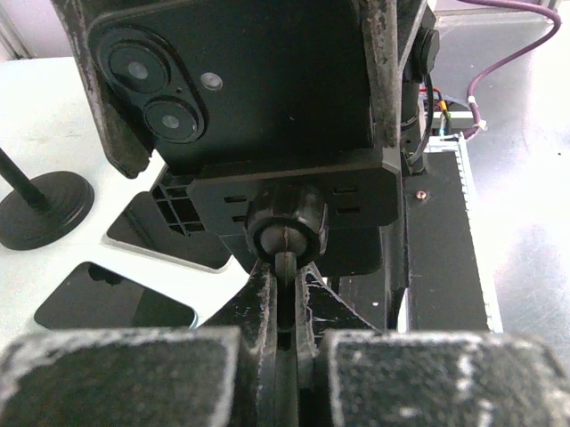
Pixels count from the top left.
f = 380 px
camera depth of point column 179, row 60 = 9.9cm
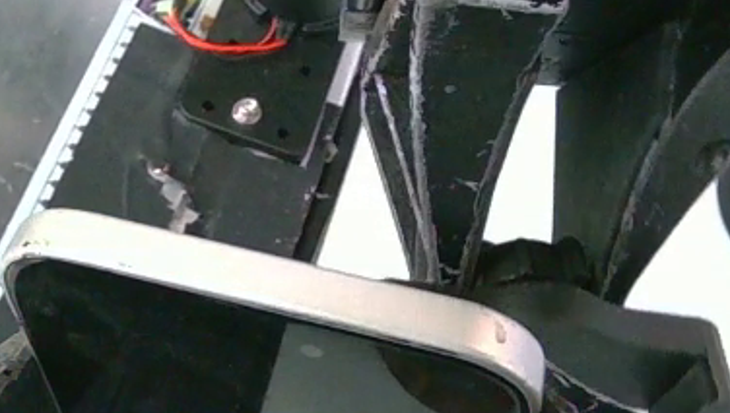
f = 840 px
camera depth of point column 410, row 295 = 9.8cm
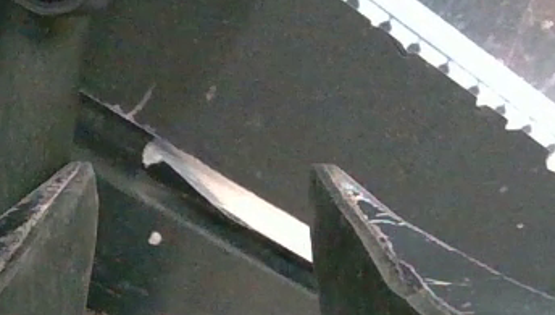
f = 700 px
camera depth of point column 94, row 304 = 20.9cm
